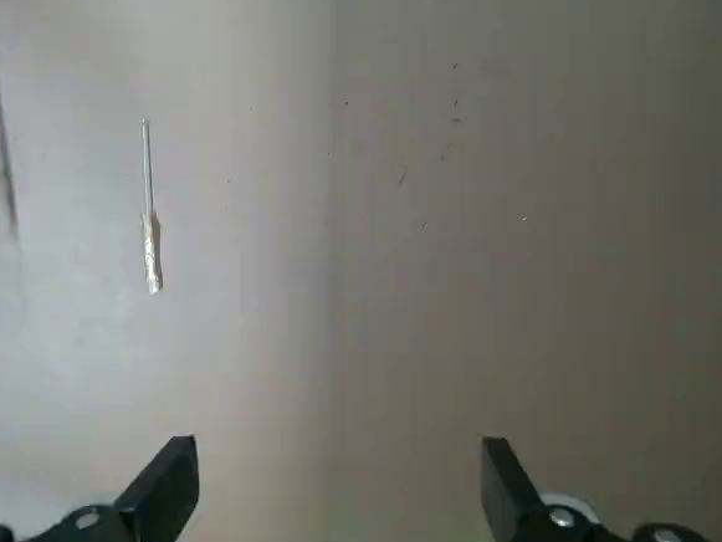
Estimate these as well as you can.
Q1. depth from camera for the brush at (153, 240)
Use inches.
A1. It's 22.0 in away.

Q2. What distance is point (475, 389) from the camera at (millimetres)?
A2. 584 mm from the camera.

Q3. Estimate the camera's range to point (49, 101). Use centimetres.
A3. It's roughly 53.1 cm from the lens.

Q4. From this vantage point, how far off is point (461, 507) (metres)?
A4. 0.617 m, roughly.

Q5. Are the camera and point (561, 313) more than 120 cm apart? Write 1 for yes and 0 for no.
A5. 0

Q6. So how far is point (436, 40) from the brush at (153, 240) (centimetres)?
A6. Somewhere around 38.5 cm.

